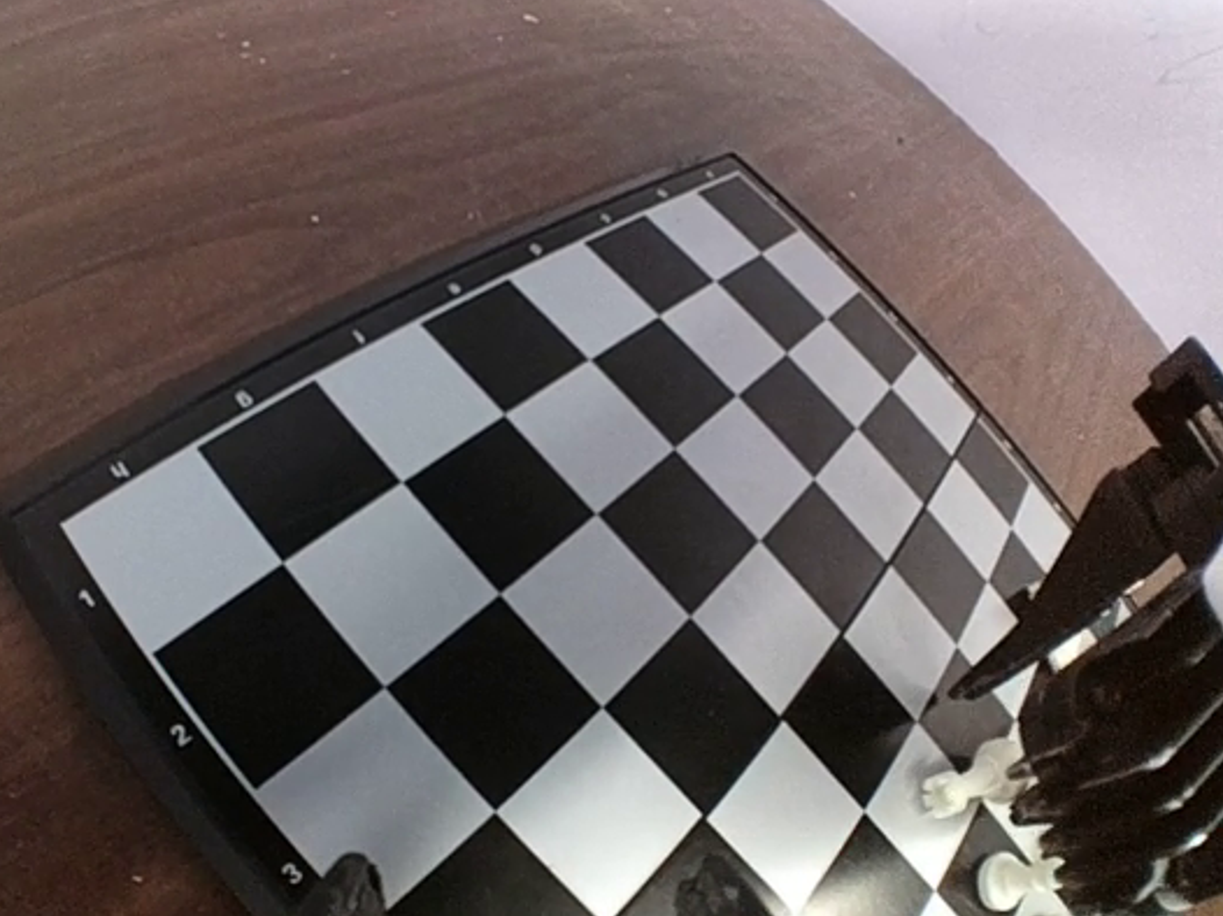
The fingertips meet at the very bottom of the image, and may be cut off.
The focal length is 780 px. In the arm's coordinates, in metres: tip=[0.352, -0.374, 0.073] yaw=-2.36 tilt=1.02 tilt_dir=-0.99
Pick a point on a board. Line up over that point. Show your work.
Board: pixel (568, 570)
Where the gripper would land: (457, 901)
Error right in the picture ≈ 0.021 m
Error up in the picture ≈ 0.069 m
Picture right, in the arm's axes = (cos(yaw), sin(yaw)) = (cos(-2.36), sin(-2.36)) = (-0.710, -0.704)
Picture up, in the arm's axes = (-sin(yaw), cos(yaw)) = (0.704, -0.710)
Move = error right × picture right + error up × picture up = 0.021 × (-0.710, -0.704) + 0.069 × (0.704, -0.710) = (0.034, -0.064) m
New position = tip + move = (0.352, -0.374) + (0.034, -0.064) = (0.386, -0.438) m
Distance to move = √(0.034² + (-0.064)²) = 0.072 m
Lined up already (within 0.02 m)? 0.072 ≥ 0.02, so no
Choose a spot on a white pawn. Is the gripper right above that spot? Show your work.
White pawn: pixel (952, 791)
Where the gripper would land: (457, 901)
Error right in the picture ≈ 0.129 m
Error up in the picture ≈ 0.022 m
Picture right, in the arm's axes = (cos(yaw), sin(yaw)) = (cos(-2.36), sin(-2.36)) = (-0.710, -0.704)
Picture up, in the arm's axes = (-sin(yaw), cos(yaw)) = (0.704, -0.710)
Move = error right × picture right + error up × picture up = 0.129 × (-0.710, -0.704) + 0.022 × (0.704, -0.710) = (-0.076, -0.106) m
New position = tip + move = (0.352, -0.374) + (-0.076, -0.106) = (0.276, -0.480) m
Distance to move = √((-0.076)² + (-0.106)²) = 0.130 m
Lined up (within 0.02 m)? 0.130 ≥ 0.02, so no
